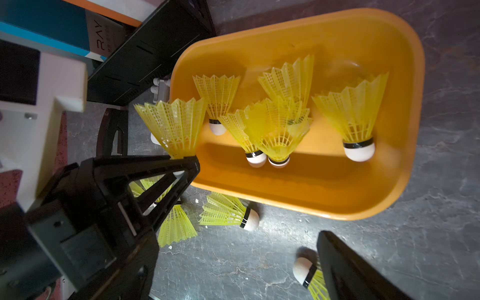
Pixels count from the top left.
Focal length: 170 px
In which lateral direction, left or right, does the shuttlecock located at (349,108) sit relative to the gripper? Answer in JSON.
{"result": "right"}
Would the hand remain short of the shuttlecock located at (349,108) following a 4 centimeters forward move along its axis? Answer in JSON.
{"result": true}
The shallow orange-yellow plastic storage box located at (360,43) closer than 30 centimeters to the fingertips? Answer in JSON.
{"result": true}
